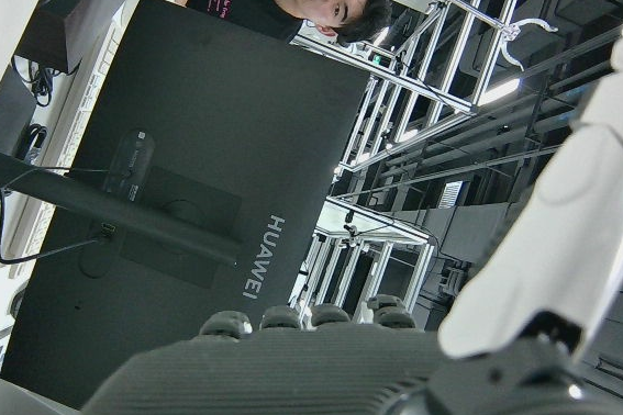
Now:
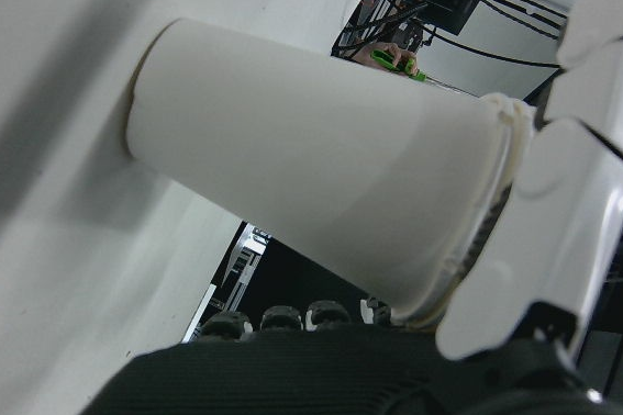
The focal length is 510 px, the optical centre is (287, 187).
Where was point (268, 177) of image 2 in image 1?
out of view
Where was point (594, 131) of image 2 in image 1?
moved
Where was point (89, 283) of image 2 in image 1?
out of view
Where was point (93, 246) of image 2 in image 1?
out of view
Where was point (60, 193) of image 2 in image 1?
out of view
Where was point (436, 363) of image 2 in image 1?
on the gripper
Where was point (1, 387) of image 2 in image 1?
out of view
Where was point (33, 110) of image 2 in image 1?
out of view
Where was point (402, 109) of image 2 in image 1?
out of view
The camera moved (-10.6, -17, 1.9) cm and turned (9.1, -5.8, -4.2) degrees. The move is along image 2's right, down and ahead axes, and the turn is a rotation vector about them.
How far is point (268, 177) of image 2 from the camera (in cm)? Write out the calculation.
Same point in image 1: out of view, so can't triangulate
Depth: about 13.3 cm
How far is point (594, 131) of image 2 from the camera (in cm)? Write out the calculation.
Same point in image 1: it moved, so can't triangulate
Depth: about 7.8 cm
